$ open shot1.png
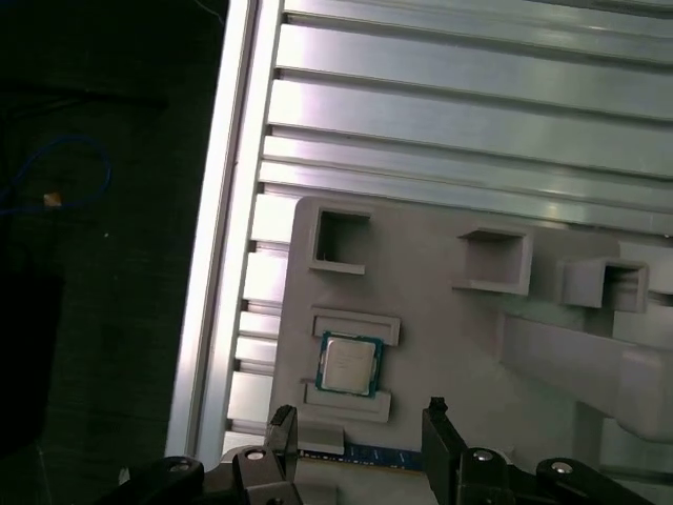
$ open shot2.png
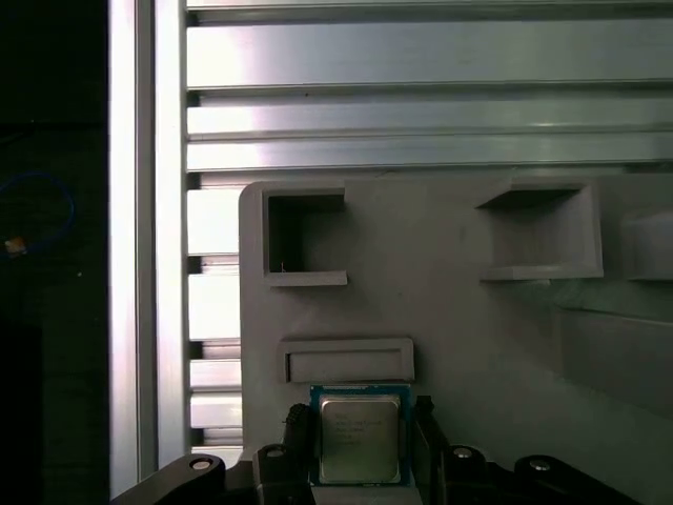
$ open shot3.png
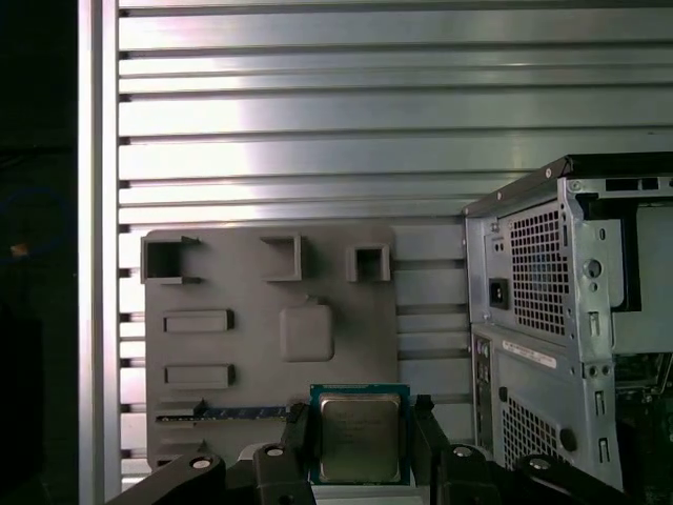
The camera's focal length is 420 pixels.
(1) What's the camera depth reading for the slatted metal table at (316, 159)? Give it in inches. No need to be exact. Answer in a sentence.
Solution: The slatted metal table at (316, 159) is at a depth of 15 in.
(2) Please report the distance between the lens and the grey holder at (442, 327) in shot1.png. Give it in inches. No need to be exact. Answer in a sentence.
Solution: Seen from the camera, the grey holder at (442, 327) in shot1.png lies at a depth of 11 in.
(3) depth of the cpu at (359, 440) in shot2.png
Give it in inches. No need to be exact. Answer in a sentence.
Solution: By my estimate, the cpu at (359, 440) in shot2.png is 6 in from the camera.
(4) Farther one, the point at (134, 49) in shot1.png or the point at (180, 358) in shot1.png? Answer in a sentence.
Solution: Of the point at (134, 49) in shot1.png and the point at (180, 358) in shot1.png, the more distant from the viewpoint is the point at (134, 49) in shot1.png.
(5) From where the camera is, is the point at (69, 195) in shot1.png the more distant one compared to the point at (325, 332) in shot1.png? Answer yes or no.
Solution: Yes
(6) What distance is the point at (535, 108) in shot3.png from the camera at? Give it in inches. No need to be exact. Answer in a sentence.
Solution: The point at (535, 108) in shot3.png appears at a camera distance of 15 in.
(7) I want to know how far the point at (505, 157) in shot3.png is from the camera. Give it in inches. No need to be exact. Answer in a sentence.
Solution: The camera sees the point at (505, 157) in shot3.png at a depth of 15 in.
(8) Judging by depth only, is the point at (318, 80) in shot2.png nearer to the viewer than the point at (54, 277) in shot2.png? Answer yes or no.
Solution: Yes
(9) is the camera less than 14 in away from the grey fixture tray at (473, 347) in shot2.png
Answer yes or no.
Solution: Yes
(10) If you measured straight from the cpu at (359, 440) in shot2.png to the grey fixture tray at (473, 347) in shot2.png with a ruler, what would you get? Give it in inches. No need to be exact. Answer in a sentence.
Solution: The direct distance between the cpu at (359, 440) in shot2.png and the grey fixture tray at (473, 347) in shot2.png works out to 3 in.
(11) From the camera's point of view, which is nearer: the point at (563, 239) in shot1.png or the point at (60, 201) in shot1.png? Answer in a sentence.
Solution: In the depth comparison of the point at (563, 239) in shot1.png and the point at (60, 201) in shot1.png, the closer one is the point at (563, 239) in shot1.png.
